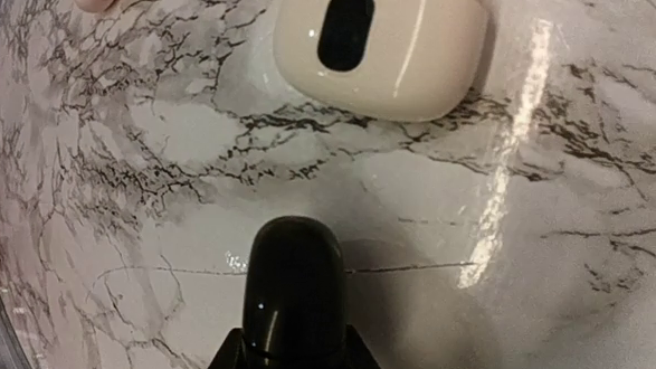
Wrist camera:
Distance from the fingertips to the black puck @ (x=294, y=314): 3.1 centimeters.
